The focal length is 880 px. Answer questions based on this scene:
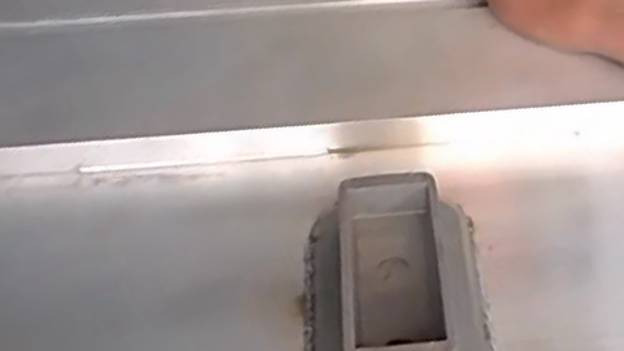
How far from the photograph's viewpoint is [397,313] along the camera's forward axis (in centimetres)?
31.2

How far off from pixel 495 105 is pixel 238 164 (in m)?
0.108

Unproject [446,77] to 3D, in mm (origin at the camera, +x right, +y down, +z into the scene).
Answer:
(57, -42, 368)

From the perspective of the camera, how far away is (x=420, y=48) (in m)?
0.387

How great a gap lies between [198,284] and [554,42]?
17.4 centimetres

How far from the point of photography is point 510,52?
0.371m

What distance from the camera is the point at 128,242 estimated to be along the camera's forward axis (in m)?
0.355

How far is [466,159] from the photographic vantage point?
1.190ft

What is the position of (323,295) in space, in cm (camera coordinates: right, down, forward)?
(0.4, 4.2, 31.2)

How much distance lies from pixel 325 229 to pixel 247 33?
11.4cm

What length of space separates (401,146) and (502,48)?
64mm

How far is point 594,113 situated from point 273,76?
0.137m

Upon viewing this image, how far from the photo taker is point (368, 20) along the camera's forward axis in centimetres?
40.5

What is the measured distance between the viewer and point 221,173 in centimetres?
36.4

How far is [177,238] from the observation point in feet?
1.154

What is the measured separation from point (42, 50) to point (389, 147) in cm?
16.1

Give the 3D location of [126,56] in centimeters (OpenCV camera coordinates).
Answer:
(-7.9, -5.2, 39.5)

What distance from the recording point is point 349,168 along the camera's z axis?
0.363m
